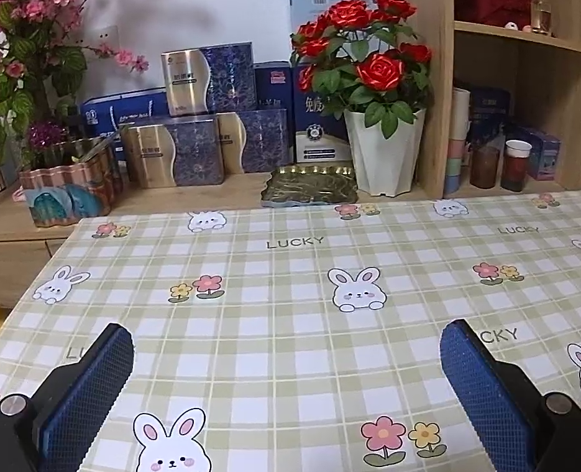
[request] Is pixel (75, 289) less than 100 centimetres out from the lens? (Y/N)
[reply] Y
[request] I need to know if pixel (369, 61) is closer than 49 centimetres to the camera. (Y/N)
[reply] N
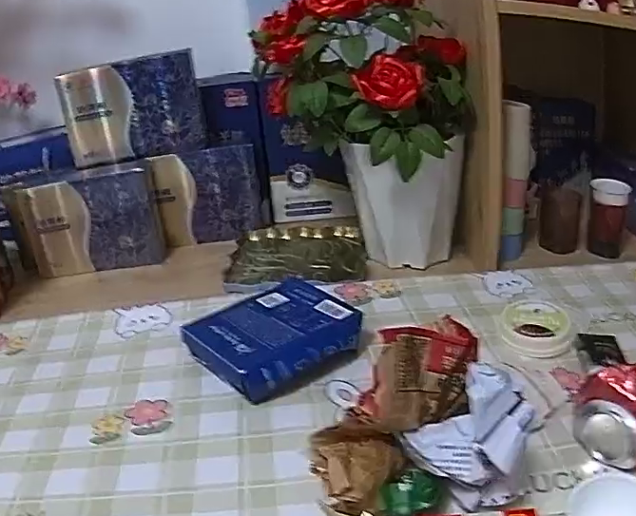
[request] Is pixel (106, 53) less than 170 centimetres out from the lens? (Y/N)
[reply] Y
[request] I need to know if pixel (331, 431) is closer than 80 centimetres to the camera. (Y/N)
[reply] Y
